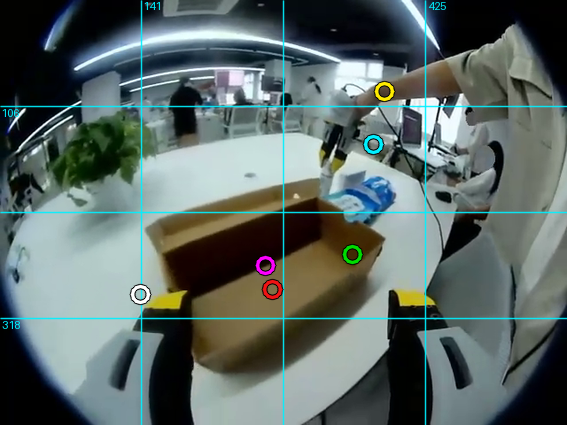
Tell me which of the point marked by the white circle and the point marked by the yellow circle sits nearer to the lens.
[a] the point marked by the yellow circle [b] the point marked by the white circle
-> b
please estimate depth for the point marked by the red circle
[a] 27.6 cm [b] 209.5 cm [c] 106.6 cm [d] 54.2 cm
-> a
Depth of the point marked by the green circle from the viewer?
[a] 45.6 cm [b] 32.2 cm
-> b
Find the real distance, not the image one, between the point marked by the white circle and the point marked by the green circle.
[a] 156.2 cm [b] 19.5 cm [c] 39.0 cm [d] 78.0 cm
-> c
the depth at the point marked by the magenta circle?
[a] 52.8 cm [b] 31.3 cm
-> b
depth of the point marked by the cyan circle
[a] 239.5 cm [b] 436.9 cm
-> a
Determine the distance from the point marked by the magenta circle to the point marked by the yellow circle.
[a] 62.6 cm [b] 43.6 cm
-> b
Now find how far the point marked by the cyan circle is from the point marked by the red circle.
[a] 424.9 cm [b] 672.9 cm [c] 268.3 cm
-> c
